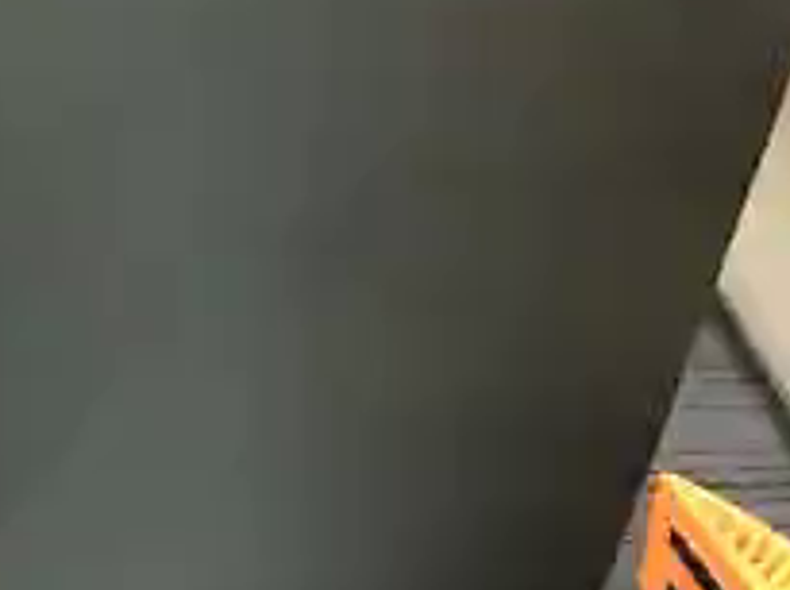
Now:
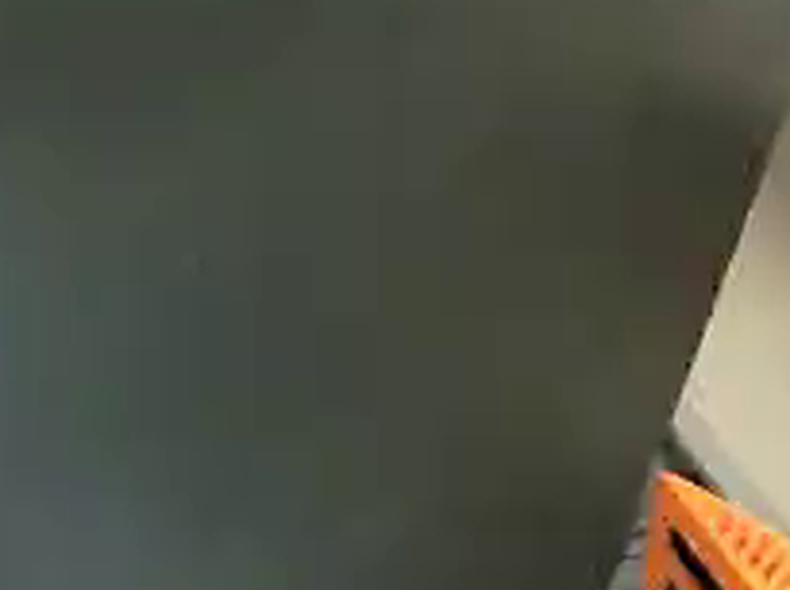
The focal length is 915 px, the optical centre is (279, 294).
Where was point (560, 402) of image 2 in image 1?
[597, 198]
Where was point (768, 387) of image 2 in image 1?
out of view
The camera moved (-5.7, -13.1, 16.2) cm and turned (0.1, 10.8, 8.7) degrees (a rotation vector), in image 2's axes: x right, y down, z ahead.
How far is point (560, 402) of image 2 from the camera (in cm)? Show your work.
Match in image 1: (597, 198)
Lens distortion: small
With the camera's turn undone = (597, 198) rotated by (-0.1, -10.8, -8.7) degrees = (397, 172)
Disparity in y = 172 - 402 = -230 px
Pixels from centre = 172 - 294 = -122 px
Depth = (focal length · move down - pixels from centre · move ahead) / disparity = (915 · (-13.1) - (-122) · 16.2) / (-230) = (-11986.5 - (-1976.4)) / (-230) = -10010.1 / (-230) = 43.5 cm
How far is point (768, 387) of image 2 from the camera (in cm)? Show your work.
Match in image 1: out of view, so can't triangulate
Estimated depth ≈ 116.9 cm
